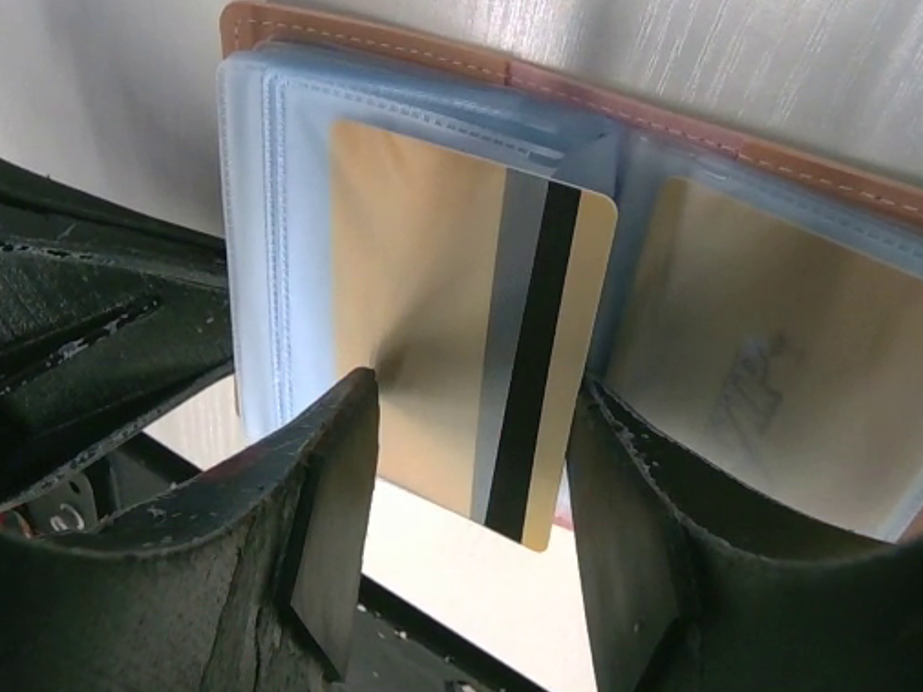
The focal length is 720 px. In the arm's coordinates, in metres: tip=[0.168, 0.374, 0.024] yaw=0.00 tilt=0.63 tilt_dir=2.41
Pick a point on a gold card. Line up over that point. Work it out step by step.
Gold card: at (812, 367)
Spot straight below the gripper: (471, 380)
Error right in the image ≈ 0.062 m
Error up in the image ≈ 0.019 m
Image right, in the arm's axes = (cos(yaw), sin(yaw)) = (cos(0.00), sin(0.00)) = (1.000, 0.000)
Image up, in the arm's axes = (-sin(yaw), cos(yaw)) = (0.000, 1.000)
Move = error right × image right + error up × image up = 0.062 × (1.000, 0.000) + 0.019 × (0.000, 1.000) = (0.062, 0.019) m
Target = tip + move = (0.168, 0.374) + (0.062, 0.019) = (0.230, 0.393) m
Distance to move = √(0.062² + 0.019²) = 0.065 m
Already lined up (within 0.02 m)? 0.065 ≥ 0.02, so no
